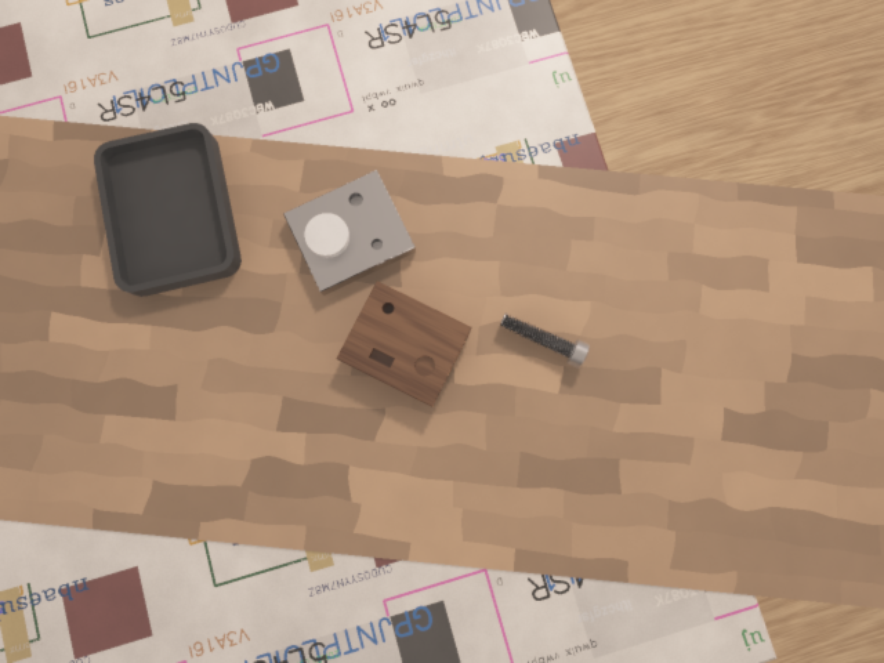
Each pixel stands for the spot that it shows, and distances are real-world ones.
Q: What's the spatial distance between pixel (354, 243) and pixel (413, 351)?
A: 7.4 cm
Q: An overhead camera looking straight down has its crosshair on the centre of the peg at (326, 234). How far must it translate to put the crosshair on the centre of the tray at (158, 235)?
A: 10.0 cm
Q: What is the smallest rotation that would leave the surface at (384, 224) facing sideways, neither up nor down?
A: 90 deg
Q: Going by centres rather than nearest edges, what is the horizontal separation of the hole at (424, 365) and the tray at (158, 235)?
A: 18.2 cm
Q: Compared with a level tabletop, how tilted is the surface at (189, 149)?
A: 0 deg
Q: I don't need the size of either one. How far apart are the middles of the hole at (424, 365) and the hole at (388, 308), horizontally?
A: 3.9 cm
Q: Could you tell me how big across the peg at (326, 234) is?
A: 2.5 cm
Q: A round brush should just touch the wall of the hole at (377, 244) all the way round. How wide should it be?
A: 0.7 cm
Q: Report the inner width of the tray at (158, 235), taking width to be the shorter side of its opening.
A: 6.3 cm
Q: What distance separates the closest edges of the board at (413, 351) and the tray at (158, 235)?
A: 8.1 cm
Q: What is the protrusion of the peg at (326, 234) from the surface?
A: 0.6 cm
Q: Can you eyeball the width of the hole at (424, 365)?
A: 1.2 cm
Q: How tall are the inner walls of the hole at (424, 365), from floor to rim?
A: 0.3 cm
